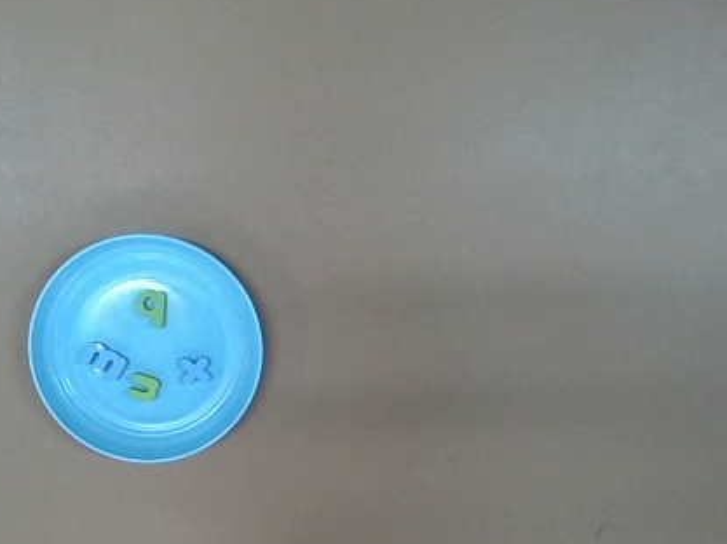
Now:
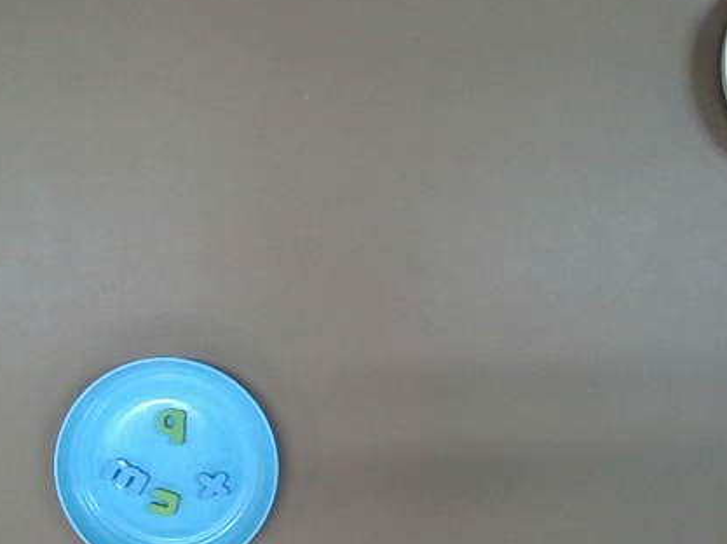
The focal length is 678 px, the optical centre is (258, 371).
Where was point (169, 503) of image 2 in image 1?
[150, 388]
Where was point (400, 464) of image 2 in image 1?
[388, 352]
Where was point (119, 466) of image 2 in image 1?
[96, 349]
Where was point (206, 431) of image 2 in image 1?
[188, 314]
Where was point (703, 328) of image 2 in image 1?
[708, 216]
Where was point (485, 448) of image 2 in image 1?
[476, 337]
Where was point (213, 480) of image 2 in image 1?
[195, 365]
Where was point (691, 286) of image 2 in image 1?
[700, 171]
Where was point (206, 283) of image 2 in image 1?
[189, 154]
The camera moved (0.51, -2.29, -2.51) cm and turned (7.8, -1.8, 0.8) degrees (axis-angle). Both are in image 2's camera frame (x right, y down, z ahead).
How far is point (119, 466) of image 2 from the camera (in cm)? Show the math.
Match in image 1: (96, 349)
Lens distortion: small
Without the rotation = (96, 349) rotated by (-7.8, 1.8, -0.8) degrees = (118, 444)
Shift in y = 444 - 466 = -22 px
Pixels from centre = 444 - 371 = 73 px
Depth = (focal length * move down - pixels from centre * move ahead) / shift = (678 * (-2.29) - 73 * (-2.51)) / (-22) = (-1552.62 - (-183.23)) / (-22) = -1369.39 / (-22) = 62.2 cm
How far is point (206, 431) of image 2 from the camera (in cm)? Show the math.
Match in image 1: (188, 314)
Lens distortion: small
Without the rotation = (188, 314) rotated by (-7.8, 1.8, -0.8) degrees = (209, 407)
Shift in y = 407 - 431 = -24 px
Pixels from centre = 407 - 371 = 36 px
Depth = (focal length * move down - pixels from centre * move ahead) / shift = (678 * (-2.29) - 36 * (-2.51)) / (-24) = (-1552.62 - (-90.36)) / (-24) = -1462.26 / (-24) = 60.9 cm
